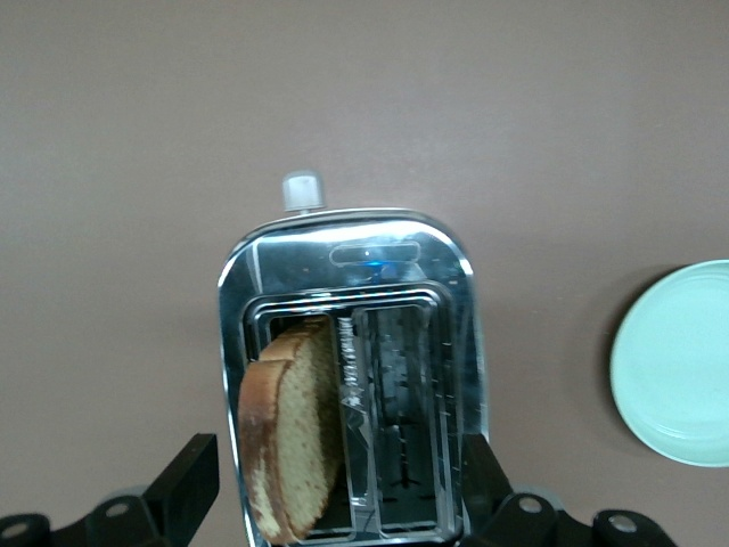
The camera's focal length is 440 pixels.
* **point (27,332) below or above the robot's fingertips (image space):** above
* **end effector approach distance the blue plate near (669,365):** 26 cm
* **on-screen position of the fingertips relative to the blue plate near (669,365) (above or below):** below
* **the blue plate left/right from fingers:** 30 cm to the right
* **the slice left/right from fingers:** 3 cm to the left
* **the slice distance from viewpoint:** 22 cm
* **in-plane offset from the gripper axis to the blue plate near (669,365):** 30 cm to the right, 5 cm down
